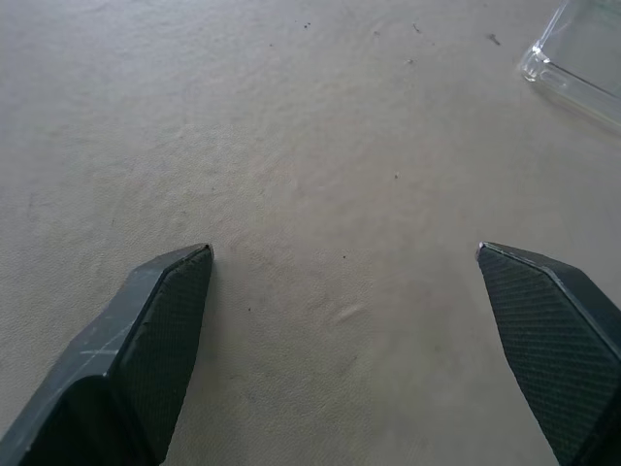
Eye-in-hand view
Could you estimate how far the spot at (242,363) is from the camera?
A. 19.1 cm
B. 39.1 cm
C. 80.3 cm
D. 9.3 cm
D. 9.3 cm
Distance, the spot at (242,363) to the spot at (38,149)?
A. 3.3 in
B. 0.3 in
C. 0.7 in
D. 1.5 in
A. 3.3 in
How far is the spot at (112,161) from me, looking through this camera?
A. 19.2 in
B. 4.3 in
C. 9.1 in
B. 4.3 in
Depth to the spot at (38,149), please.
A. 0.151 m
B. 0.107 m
B. 0.107 m
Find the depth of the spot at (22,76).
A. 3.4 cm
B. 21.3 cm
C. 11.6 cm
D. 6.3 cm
C. 11.6 cm
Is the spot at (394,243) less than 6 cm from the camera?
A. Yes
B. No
B. No
